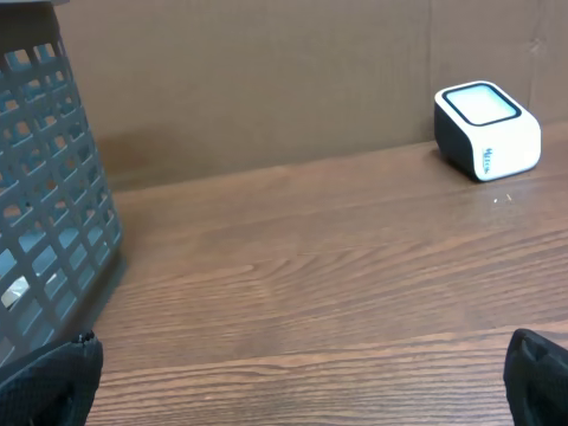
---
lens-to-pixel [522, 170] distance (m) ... 0.46
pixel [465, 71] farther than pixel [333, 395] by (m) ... 0.28
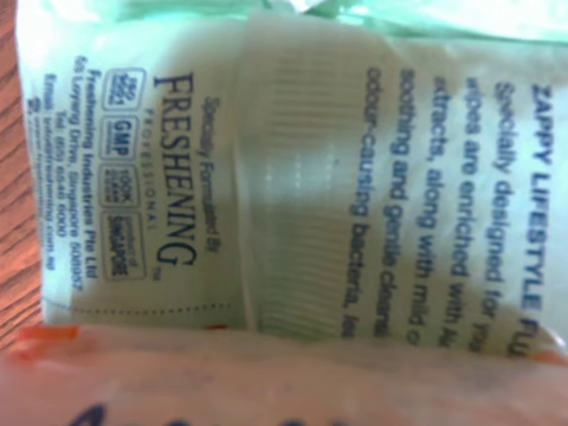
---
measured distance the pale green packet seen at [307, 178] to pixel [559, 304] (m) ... 0.09
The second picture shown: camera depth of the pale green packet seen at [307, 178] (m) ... 0.13
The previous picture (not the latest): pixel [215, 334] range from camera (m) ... 0.34
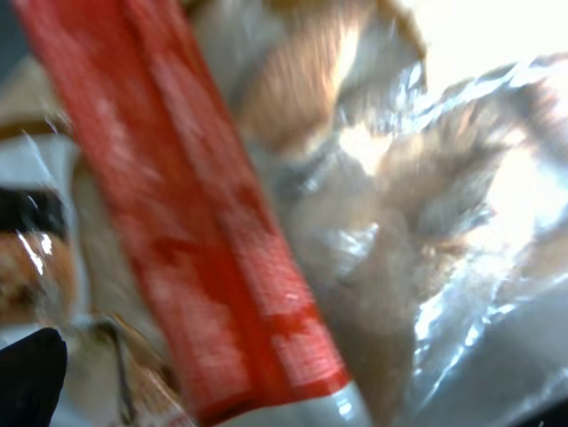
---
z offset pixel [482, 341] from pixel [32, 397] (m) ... 0.03
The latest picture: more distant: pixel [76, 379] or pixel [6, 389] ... pixel [76, 379]
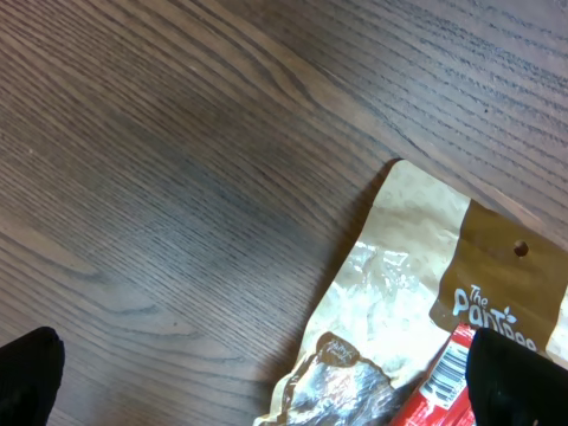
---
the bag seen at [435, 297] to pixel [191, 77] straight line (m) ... 0.16
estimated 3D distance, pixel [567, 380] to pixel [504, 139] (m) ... 0.14
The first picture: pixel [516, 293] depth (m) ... 0.30
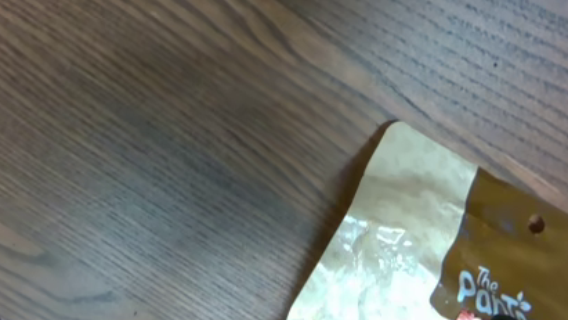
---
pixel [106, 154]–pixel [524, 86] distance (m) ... 0.18
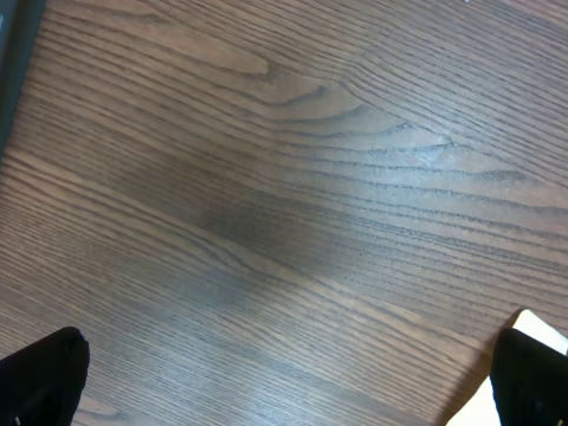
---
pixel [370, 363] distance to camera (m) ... 0.28
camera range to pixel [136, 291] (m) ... 0.28
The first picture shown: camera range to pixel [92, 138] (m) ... 0.40
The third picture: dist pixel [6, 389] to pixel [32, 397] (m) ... 0.01
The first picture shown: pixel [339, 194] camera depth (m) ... 0.51
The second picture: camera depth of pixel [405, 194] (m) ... 0.12
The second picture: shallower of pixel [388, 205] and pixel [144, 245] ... pixel [388, 205]
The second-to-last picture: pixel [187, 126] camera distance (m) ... 0.20
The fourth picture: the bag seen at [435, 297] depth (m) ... 0.19
